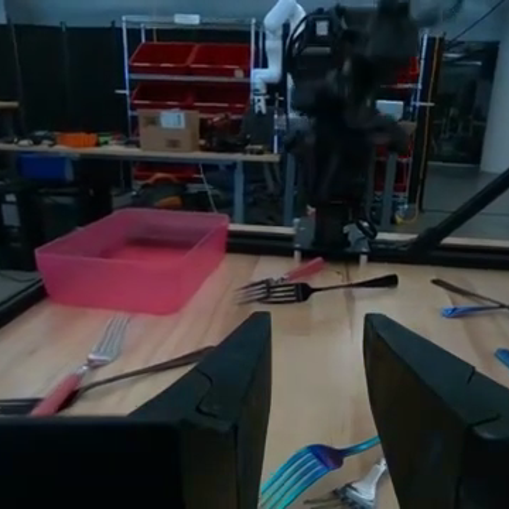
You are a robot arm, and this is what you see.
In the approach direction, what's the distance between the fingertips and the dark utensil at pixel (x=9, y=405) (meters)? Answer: 0.210
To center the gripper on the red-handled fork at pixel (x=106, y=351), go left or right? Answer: left
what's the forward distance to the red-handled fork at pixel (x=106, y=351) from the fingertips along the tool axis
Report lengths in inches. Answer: 12.1
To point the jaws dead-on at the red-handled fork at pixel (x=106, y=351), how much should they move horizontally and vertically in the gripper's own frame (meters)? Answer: 0.196 left, 0.192 down
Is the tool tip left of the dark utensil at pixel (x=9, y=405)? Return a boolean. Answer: False
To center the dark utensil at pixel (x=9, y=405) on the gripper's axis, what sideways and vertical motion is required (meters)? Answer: 0.238 left, 0.183 down
